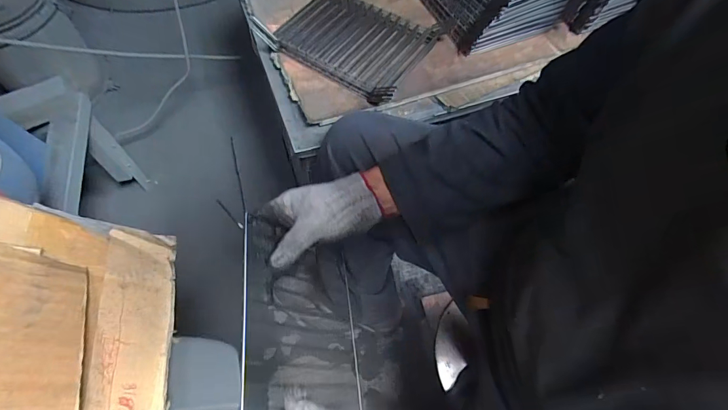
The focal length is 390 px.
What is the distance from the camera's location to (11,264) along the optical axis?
0.642 ft

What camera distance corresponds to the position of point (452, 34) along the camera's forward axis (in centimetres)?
75.2

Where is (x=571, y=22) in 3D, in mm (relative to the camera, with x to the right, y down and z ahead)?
(392, -347, 782)

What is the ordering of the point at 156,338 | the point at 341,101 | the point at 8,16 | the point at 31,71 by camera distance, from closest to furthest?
the point at 156,338
the point at 341,101
the point at 8,16
the point at 31,71

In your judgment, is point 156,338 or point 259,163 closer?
point 156,338

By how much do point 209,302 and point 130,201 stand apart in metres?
0.379

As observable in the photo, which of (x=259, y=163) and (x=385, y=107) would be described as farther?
(x=259, y=163)

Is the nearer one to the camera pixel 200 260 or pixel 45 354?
pixel 45 354

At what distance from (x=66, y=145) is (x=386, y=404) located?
873mm

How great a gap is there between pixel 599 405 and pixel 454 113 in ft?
1.680

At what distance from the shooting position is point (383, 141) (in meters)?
0.557

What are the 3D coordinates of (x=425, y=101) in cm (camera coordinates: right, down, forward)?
(10.7, -18.3, 70.8)

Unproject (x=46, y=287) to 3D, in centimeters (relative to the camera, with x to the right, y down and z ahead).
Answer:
(-17.5, 4.5, 20.5)

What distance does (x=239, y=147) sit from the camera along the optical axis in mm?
1053

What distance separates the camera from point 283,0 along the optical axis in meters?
0.795

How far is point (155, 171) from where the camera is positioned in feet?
3.610

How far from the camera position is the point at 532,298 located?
14.20 inches

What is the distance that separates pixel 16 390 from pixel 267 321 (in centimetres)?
99.6

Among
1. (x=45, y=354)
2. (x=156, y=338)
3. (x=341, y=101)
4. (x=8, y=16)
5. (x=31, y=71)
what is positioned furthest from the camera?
(x=31, y=71)

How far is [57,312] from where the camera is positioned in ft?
0.663

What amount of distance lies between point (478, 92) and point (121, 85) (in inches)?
45.70

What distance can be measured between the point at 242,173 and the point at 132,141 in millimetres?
343

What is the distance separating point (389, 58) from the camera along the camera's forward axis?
2.394ft
